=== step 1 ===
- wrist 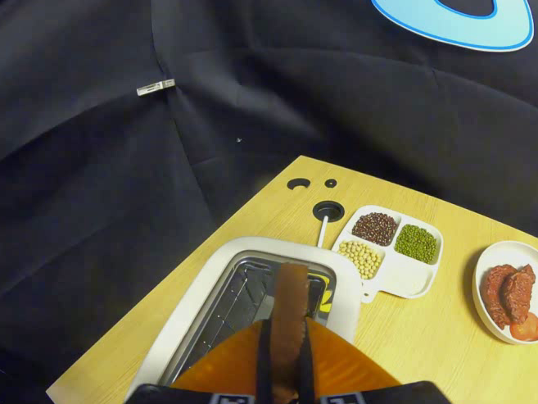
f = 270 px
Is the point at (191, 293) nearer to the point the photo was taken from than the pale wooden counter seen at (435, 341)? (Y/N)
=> Y.
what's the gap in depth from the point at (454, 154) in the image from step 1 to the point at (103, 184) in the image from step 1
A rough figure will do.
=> Roughly 19 cm.
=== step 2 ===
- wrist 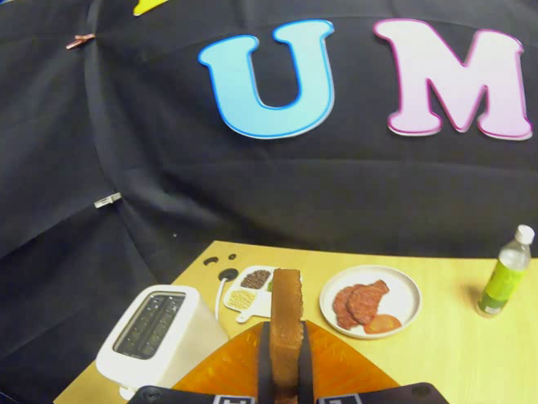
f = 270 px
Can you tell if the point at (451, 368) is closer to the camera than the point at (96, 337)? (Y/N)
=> Y.
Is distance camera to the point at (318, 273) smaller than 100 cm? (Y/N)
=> Y.
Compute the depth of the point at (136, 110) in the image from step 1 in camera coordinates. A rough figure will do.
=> Roughly 60 cm.
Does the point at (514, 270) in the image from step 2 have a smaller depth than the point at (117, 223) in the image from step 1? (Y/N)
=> Y.
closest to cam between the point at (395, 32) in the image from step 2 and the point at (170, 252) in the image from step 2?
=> The point at (395, 32) in the image from step 2.
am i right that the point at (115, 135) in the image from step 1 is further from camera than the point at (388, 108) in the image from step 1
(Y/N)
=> Y.
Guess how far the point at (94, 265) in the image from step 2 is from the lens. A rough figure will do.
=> Roughly 79 cm.
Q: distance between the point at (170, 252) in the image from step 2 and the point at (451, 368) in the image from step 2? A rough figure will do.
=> Roughly 102 cm.
